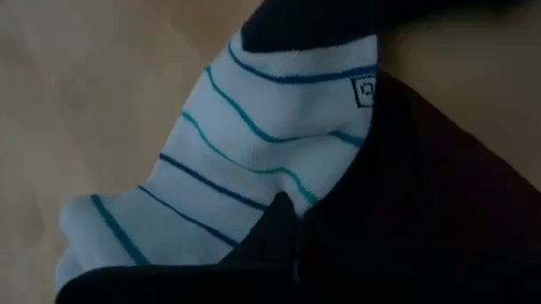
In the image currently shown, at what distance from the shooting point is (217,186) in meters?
0.122

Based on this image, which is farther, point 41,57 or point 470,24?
point 41,57

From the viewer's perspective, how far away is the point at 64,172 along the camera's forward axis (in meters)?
0.153

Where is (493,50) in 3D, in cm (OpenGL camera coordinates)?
(7.1, 3.2, -9.1)

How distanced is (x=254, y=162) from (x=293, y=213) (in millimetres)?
36

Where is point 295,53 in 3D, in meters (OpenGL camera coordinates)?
(0.010, 0.038, -0.111)

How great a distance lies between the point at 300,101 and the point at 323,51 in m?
0.020

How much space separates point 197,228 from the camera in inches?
4.93

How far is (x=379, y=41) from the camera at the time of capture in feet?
0.342

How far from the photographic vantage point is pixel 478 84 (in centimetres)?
9.2

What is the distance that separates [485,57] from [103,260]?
0.171m

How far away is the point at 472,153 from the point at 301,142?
57 millimetres

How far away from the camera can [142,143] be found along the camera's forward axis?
0.136m

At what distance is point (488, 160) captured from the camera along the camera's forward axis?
90 mm

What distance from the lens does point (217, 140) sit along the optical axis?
0.123 metres

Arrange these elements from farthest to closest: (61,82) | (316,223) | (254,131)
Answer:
(61,82) → (254,131) → (316,223)

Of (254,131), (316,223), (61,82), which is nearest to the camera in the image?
(316,223)

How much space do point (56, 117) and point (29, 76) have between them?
35 mm

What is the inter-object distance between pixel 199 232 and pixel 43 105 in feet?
0.393

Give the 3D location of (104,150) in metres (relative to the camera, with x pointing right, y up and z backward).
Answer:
(-0.083, 0.001, -0.144)

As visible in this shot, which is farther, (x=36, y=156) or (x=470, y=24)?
(x=36, y=156)

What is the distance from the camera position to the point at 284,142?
0.370 ft

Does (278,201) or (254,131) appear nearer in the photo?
(278,201)
